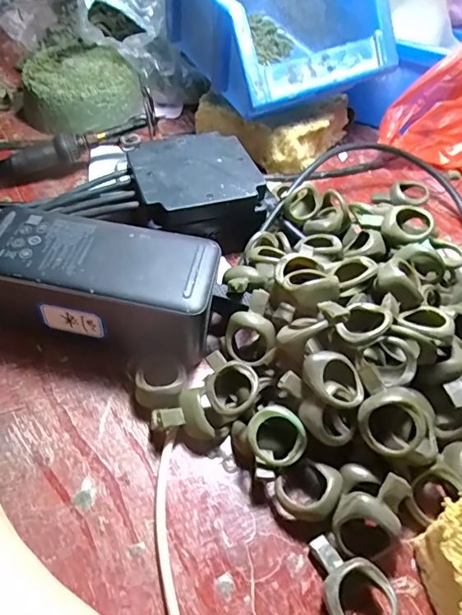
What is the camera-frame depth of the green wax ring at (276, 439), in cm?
20.5
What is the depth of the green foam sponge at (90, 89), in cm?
43.1
